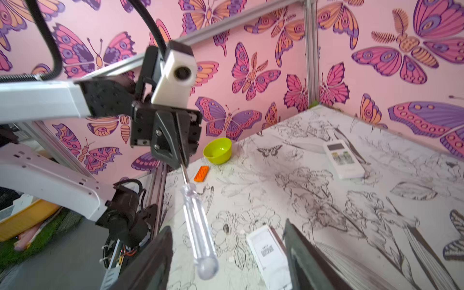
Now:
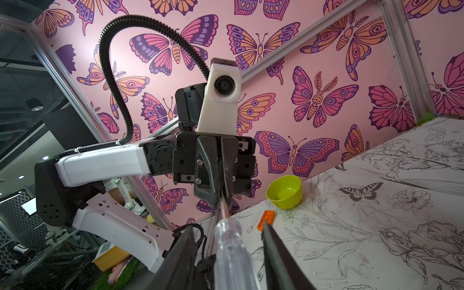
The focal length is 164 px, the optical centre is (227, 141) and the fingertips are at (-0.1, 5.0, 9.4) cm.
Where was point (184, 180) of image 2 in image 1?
[140, 144]
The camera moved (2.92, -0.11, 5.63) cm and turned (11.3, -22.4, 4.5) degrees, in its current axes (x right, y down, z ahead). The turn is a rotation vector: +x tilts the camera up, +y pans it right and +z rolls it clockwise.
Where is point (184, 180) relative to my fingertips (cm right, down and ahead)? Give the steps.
Match in image 1: (140, 144)
Lens distortion: small
Without the rotation = (140, 144) rotated by (-11.3, 22.4, -4.5) degrees = (212, 179)
Disparity in x = 212 - 184 = 28 px
Pixels from centre = 212 - 227 = -15 px
Depth = (focal length * move right - pixels from centre * move ahead) / disparity = (164 * 2.92 - (-15) * 5.63) / 28 = (478.88 - (-84.45)) / 28 = 563.33 / 28 = 20.1 cm
Right of the camera ≈ -5.4 cm
Down from the camera ≈ 4.5 cm
Offset = (right, down, depth) - fingertips = (-5.4, 4.5, 20.1) - (-0.1, 5.0, 9.4) = (-5.3, -0.5, 10.7) cm
Between the fingers? no
